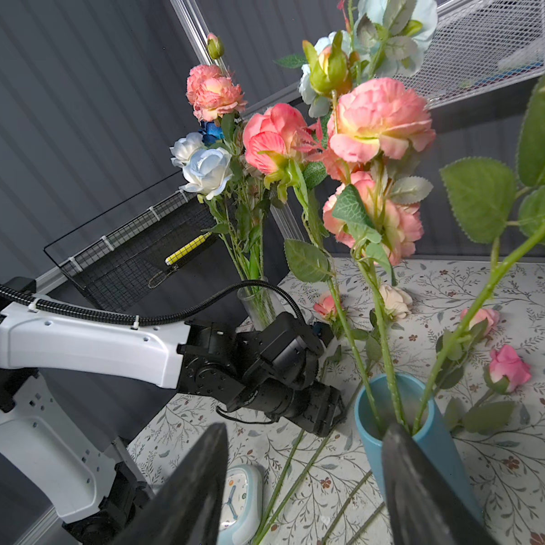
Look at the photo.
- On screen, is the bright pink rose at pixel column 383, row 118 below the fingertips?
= no
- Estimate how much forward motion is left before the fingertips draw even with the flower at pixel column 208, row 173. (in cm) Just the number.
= 37.3
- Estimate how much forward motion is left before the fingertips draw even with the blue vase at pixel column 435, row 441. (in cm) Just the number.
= 10.0
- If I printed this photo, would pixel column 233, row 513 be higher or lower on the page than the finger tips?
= lower
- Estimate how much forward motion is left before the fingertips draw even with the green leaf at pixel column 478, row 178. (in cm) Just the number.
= 8.1
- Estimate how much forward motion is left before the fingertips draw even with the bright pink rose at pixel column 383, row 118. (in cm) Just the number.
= 14.5
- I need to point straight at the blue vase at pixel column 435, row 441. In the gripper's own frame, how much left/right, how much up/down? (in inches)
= right by 4.3 / down by 5.8
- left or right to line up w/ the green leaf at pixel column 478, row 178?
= right
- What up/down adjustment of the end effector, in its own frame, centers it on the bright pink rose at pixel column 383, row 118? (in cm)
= up by 7.9
